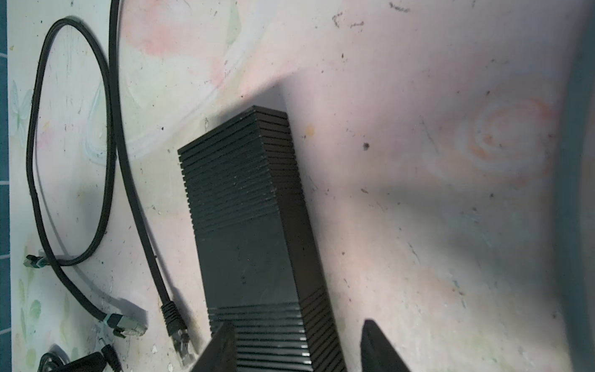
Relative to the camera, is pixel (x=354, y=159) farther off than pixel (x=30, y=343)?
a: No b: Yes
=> a
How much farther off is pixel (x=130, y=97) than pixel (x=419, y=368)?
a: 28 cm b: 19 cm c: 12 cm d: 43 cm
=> c
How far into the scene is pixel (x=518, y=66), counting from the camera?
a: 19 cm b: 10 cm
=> b
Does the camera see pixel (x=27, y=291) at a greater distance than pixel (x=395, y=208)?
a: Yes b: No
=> a
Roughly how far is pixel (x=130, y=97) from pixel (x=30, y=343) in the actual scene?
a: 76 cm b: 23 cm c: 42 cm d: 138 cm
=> c
